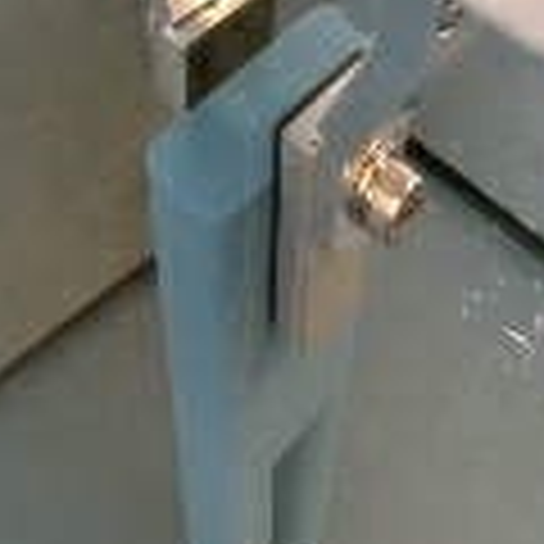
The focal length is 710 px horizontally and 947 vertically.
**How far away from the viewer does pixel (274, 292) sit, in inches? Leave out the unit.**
6.0

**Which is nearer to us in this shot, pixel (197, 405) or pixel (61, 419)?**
pixel (197, 405)

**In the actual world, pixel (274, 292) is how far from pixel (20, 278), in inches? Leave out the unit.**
6.4

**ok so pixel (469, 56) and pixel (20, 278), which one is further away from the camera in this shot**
pixel (469, 56)

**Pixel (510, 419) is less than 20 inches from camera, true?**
Yes.

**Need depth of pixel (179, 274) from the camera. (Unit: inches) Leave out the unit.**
5.7

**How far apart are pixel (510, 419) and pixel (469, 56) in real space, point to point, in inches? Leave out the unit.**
5.7

